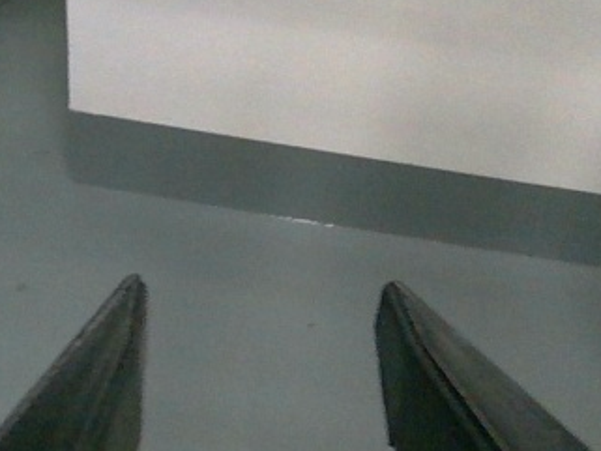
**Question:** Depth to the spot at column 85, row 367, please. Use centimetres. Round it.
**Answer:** 8 centimetres

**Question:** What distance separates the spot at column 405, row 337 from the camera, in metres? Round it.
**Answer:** 0.09 metres

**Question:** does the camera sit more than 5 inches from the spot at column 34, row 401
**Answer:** No

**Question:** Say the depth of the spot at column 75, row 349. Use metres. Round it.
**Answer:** 0.08 metres

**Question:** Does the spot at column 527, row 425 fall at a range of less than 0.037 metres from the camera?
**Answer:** No

